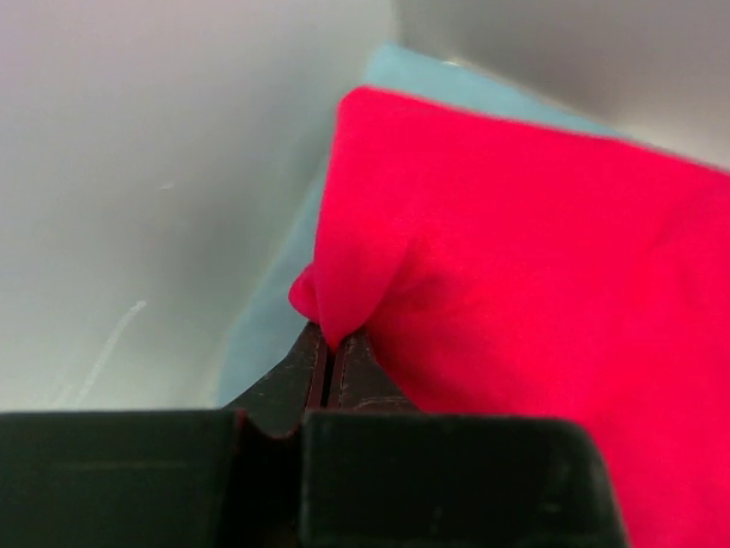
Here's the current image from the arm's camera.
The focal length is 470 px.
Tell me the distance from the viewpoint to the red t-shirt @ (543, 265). 6.4 inches.
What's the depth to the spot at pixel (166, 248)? 8.2 inches.
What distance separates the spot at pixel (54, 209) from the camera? 5.8 inches.
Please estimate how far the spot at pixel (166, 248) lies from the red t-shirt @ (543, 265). 6.2 inches.
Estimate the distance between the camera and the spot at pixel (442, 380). 6.2 inches.
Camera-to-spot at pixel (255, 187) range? 9.7 inches.
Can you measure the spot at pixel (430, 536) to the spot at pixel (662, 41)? 10.3 inches.
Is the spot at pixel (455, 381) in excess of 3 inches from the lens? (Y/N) Y.
